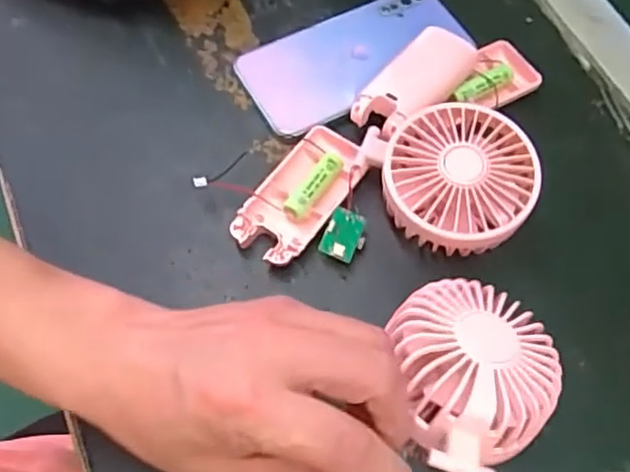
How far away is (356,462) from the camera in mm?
219

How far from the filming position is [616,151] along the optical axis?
41.5 cm

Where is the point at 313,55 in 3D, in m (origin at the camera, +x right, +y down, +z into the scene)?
(-0.001, -0.124, 0.433)

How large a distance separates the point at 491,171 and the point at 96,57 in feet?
0.912

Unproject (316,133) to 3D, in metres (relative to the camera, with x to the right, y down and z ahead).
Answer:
(0.001, -0.065, 0.401)

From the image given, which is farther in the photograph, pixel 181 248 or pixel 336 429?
pixel 181 248

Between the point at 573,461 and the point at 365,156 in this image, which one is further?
the point at 365,156

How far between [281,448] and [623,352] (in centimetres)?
23.1

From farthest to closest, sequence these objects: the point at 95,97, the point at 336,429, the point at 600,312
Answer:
1. the point at 95,97
2. the point at 600,312
3. the point at 336,429

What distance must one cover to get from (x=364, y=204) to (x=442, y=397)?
0.461ft

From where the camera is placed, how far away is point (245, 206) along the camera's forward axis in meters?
0.376

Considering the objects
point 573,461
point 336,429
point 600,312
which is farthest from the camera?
point 600,312

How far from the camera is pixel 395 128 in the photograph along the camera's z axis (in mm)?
377

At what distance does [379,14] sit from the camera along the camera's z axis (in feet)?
1.480

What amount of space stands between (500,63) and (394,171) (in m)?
0.136

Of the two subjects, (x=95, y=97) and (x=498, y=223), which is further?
(x=95, y=97)

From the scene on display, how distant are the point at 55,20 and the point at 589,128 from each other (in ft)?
1.262

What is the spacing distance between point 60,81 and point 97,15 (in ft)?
0.199

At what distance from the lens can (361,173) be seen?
383mm

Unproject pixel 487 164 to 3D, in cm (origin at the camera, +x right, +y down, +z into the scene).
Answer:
(9.8, -4.1, 35.6)

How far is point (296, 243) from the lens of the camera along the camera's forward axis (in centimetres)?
37.1

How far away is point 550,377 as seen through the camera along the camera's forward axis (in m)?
0.294

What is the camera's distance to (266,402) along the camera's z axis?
221 mm
